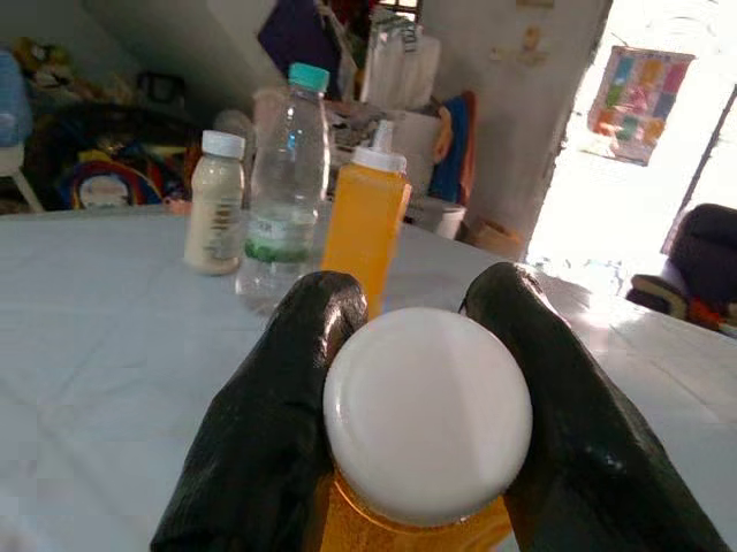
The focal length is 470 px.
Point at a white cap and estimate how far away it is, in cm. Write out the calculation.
Location: (426, 412)
Edge pixels: (371, 321), (483, 507)
Apparent size = sqrt((483 - 371)^2 + (507 - 321)^2) = 217 px
Actual size: about 2.9 cm
Distance = focal length * actual size / apparent size = 470 * 2.9 / 217 = 6.3 cm
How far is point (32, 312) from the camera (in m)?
0.33
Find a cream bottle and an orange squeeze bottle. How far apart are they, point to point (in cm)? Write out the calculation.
Cream bottle: pixel (218, 202), depth: about 42.5 cm
Orange squeeze bottle: pixel (363, 217), depth: about 32.0 cm
Gap across the image: about 13.5 cm
Depth gap = 42.5 - 32.0 = 10.5 cm
Distance = sqrt(gap across the image^2 + depth gap^2) = sqrt(13.5^2 + 10.5^2) = 17.1 cm
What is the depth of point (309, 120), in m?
0.36
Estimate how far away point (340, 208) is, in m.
0.33
